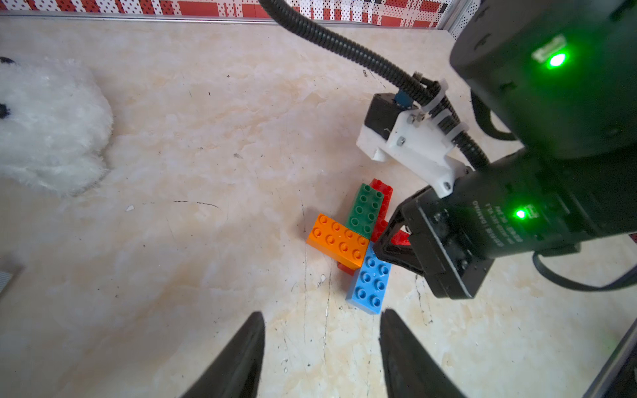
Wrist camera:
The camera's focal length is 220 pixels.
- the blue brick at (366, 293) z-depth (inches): 9
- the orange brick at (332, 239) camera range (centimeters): 24
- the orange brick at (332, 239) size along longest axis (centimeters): 6
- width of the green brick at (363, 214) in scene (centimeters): 3
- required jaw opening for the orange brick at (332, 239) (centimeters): 3
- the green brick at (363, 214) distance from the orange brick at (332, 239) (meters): 0.05
